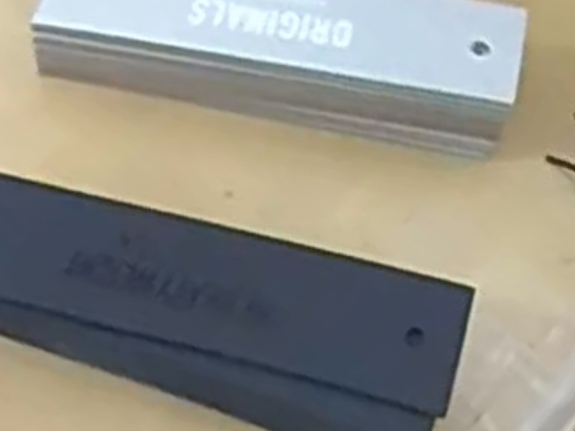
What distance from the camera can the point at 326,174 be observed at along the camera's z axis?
0.310 meters

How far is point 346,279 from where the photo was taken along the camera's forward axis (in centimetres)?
27.3

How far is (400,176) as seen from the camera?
311 millimetres

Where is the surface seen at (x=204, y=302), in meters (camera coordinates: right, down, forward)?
(-0.019, 0.020, 0.271)

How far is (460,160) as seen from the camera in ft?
1.029

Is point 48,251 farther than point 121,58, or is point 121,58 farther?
point 121,58

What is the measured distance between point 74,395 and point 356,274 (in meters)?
0.074

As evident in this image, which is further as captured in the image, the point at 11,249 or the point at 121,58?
the point at 121,58

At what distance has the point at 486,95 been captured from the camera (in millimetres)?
300

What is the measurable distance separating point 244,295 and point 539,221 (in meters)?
0.084

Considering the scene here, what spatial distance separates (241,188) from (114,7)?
0.191ft

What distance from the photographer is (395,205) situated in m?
0.307

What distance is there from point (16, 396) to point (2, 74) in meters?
0.097

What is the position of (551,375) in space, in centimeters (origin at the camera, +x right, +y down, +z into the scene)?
(6.3, 3.8, 28.2)

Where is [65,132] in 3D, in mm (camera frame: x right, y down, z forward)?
(-61, -23, 324)

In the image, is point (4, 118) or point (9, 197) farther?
point (4, 118)

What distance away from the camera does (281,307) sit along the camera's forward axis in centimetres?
27.0

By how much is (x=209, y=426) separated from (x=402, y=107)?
0.094m

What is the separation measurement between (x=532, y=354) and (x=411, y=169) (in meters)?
0.059

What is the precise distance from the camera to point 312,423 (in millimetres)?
263

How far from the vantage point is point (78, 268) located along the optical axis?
0.918ft
